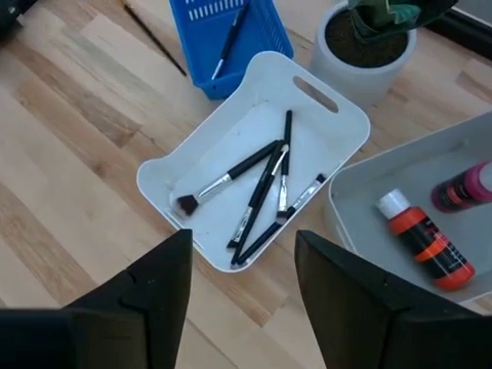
(1) Which direction, right or left, gets the red bottle at 442,260 over to the white tray at 244,124?
Solution: left
(2) If the white tray at 244,124 stays put, which way does the pink bottle at 487,183 go to reach it, right or left?
Solution: left
(3) Would you say the red bottle at 442,260 is wider than 2.1 cm?
Solution: Yes
(4) The white tray at 244,124 is staying where it is; to get the pink bottle at 487,183 there, must it go farther from the camera or closer to it?
Solution: farther
(5) Say whether the white tray at 244,124 appears up or down from the pink bottle at 487,183 in the image.
Solution: up
